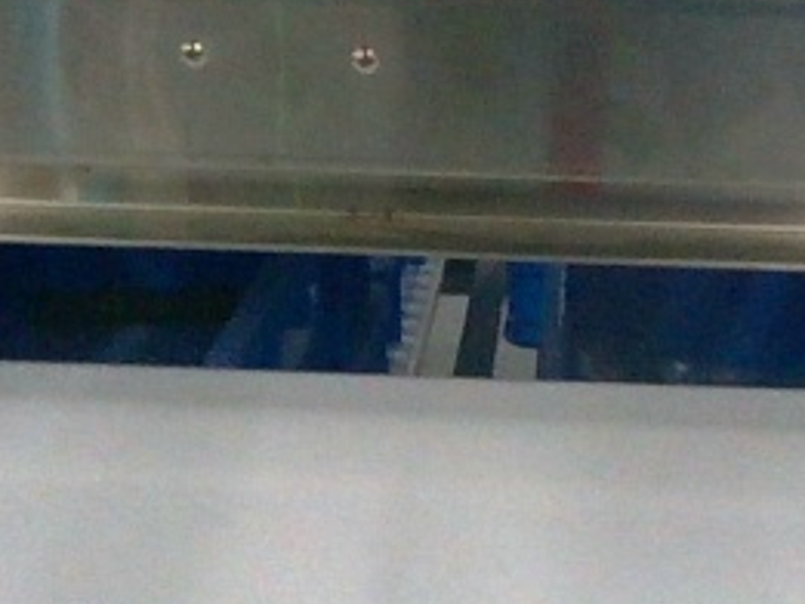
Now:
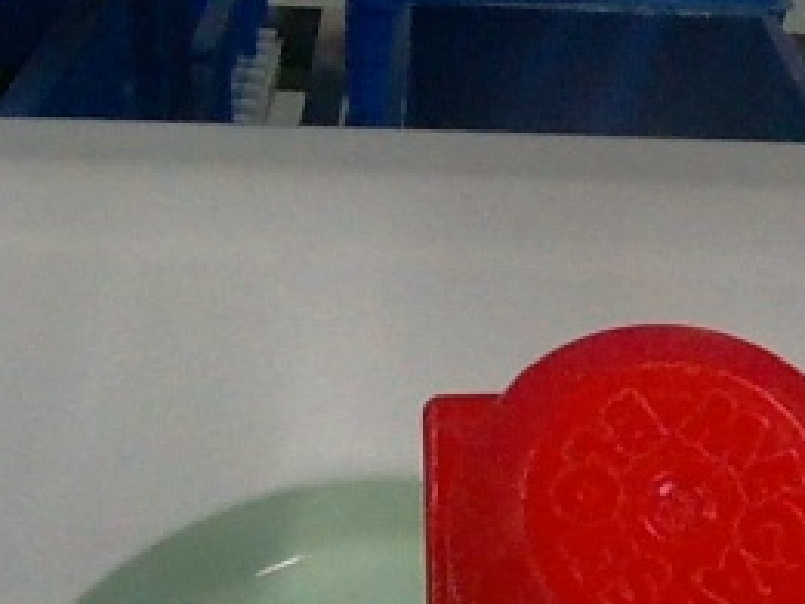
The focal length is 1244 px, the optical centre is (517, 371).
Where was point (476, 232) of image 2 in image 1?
[623, 476]
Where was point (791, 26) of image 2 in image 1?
out of view
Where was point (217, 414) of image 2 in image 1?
out of view
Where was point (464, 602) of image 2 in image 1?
on the gripper
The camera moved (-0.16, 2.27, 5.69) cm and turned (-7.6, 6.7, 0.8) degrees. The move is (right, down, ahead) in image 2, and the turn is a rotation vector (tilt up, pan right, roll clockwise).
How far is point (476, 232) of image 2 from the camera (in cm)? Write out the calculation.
Match in image 1: (623, 476)
Lens distortion: small
With the camera's turn undone = (623, 476) rotated by (7.6, -6.7, -0.8) degrees = (477, 310)
Disparity in y = 310 − 232 = 78 px
Pixels from centre = 310 − 371 = -61 px
Depth = (focal length × move down − pixels from centre × move ahead) ÷ disparity = (1244 × 2.27 − (-61) × 5.69) ÷ 78 = (2823.88 − (-347.09)) ÷ 78 = 3170.97 ÷ 78 = 40.7 cm
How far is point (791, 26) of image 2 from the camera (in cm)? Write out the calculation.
Match in image 1: out of view, so can't triangulate
Depth ≈ 108.1 cm
